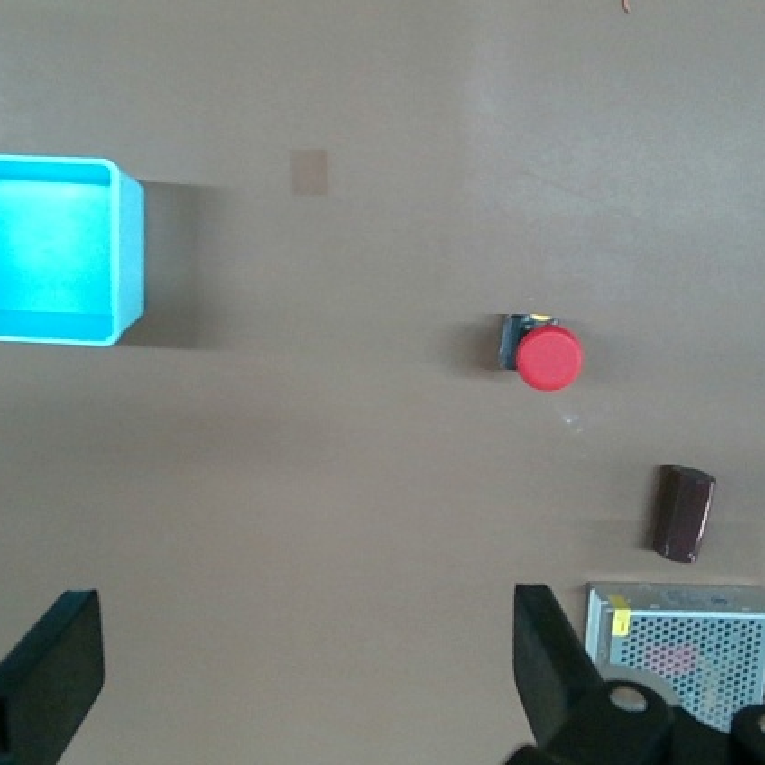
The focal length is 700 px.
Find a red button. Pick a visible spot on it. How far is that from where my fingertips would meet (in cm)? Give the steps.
Where the fingertips would meet: pixel (311, 604), depth ≈ 16.4 cm
Red button: pixel (549, 358), depth ≈ 39.9 cm
Forward = object depth − fingertip depth = 39.9 − 16.4 = 23.5 cm
Right of the fingertips ≈ 12.1 cm
Down from the fingertips ≈ -5.2 cm
Total distance = √(forward² + right² + down²) = √(23.5² + 12.1² + (-5.2)²) = 26.9 cm
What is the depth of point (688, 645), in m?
0.477
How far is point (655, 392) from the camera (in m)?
0.484
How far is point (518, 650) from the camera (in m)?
0.144
